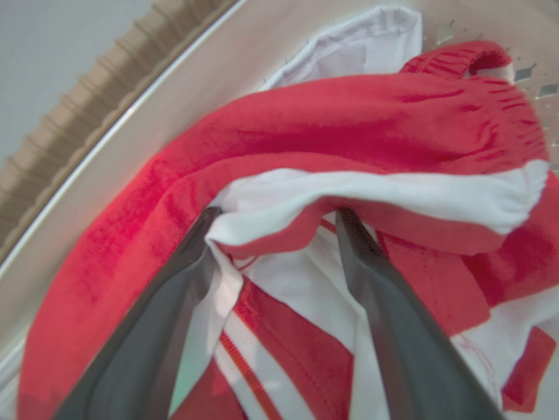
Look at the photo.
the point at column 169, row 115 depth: 119 millimeters.
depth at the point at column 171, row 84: 111 millimeters.
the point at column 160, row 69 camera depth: 106 millimeters.
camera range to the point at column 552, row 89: 126 millimeters.
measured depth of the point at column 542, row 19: 111 millimeters.
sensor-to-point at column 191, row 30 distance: 106 millimeters.
